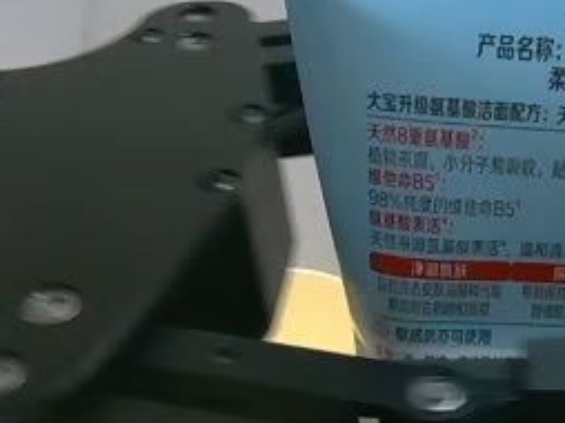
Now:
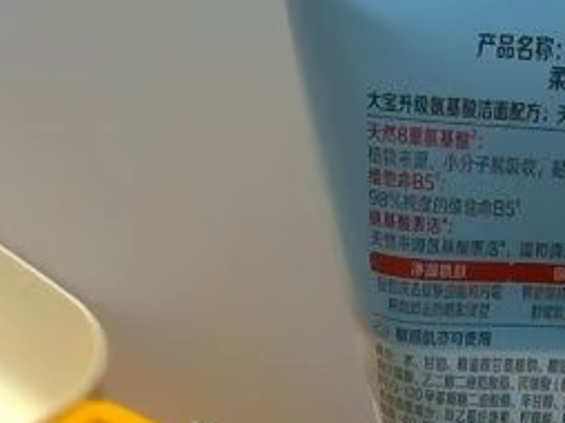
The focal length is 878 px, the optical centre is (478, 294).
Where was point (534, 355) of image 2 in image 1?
moved
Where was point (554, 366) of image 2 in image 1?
moved
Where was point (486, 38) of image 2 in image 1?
moved
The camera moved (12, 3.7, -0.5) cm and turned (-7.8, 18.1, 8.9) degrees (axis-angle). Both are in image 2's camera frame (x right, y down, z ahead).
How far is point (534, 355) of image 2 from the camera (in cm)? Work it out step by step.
Match in image 1: it moved, so can't triangulate
Estimated depth ≈ 11.5 cm
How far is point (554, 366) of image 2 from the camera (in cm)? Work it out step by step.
Match in image 1: it moved, so can't triangulate
Estimated depth ≈ 11.6 cm
